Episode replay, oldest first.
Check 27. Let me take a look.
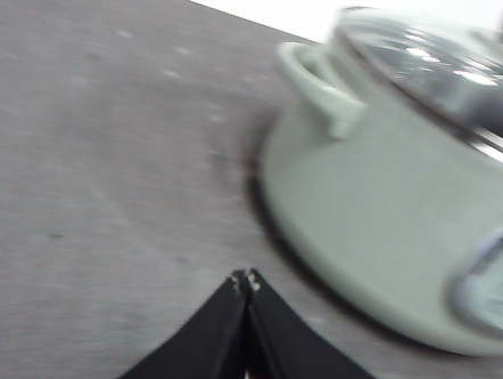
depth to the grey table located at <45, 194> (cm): 31.0
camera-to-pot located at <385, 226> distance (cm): 28.6
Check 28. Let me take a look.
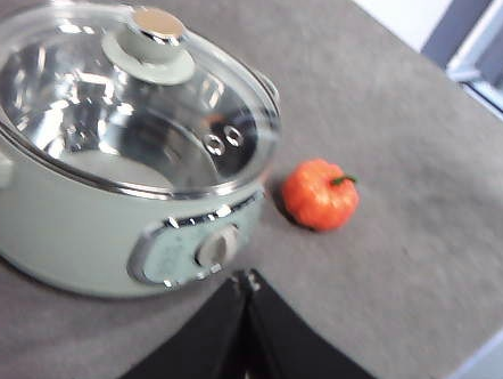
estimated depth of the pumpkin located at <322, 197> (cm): 54.5
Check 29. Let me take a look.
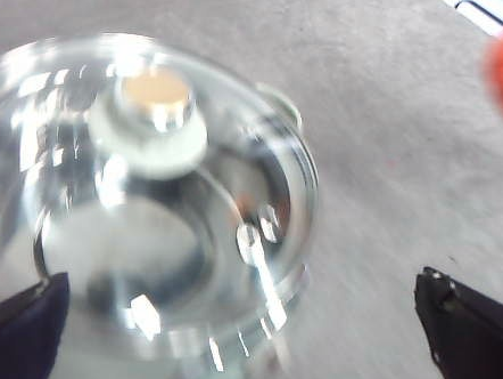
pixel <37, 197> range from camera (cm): 38.8
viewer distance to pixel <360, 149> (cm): 62.2
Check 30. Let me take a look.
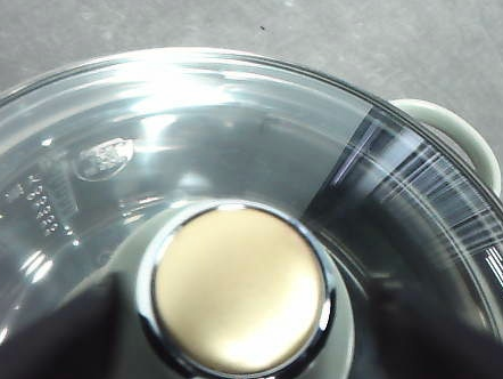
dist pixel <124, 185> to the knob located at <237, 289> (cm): 11.9
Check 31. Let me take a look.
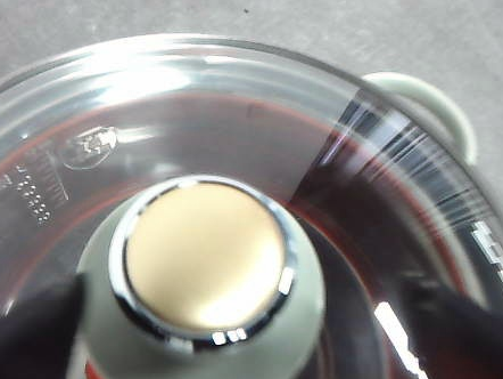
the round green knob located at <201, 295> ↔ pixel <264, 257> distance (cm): 1.9
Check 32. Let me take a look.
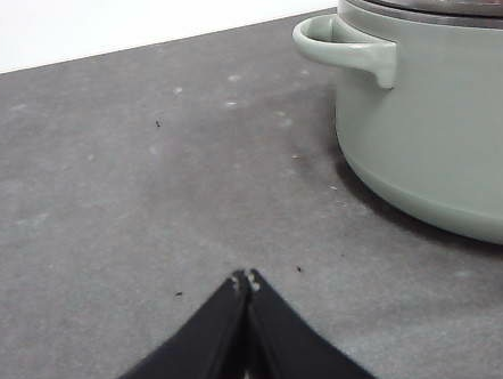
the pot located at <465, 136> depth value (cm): 25.6
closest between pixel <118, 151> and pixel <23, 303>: pixel <23, 303>
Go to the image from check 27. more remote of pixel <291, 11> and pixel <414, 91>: pixel <291, 11>
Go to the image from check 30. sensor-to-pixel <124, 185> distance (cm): 22.7
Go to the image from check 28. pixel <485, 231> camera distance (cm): 69.2
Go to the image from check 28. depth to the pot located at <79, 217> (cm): 33.6
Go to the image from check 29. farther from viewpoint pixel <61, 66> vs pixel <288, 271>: pixel <61, 66>
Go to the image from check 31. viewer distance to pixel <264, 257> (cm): 13.4
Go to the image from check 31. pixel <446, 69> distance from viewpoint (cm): 42.6
